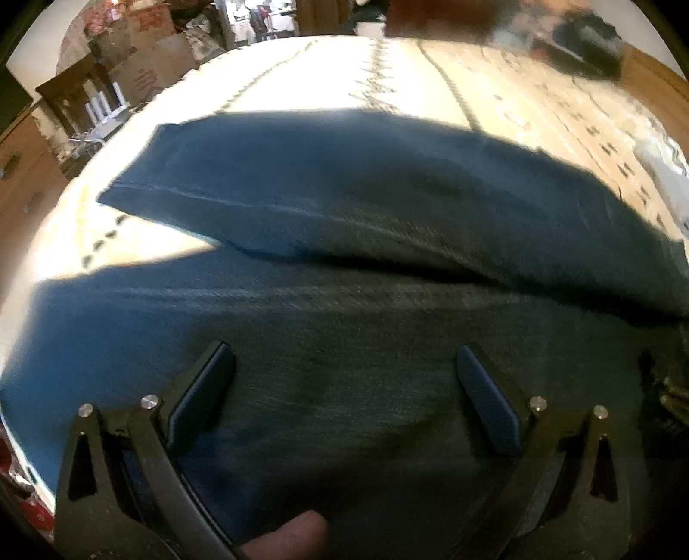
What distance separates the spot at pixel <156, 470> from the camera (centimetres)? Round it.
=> The camera is 4 cm from the spot at pixel <156, 470>.
